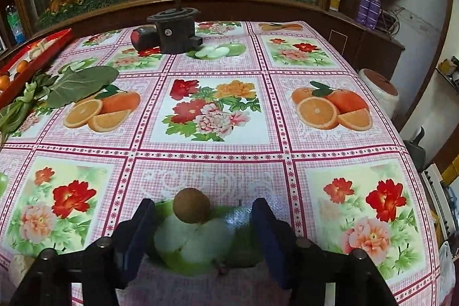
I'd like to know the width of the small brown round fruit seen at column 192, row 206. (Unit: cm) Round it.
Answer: 2 cm
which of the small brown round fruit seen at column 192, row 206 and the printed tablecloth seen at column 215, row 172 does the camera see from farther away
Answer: the printed tablecloth
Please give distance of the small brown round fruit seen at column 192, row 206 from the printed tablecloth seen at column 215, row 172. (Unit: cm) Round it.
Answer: 4 cm
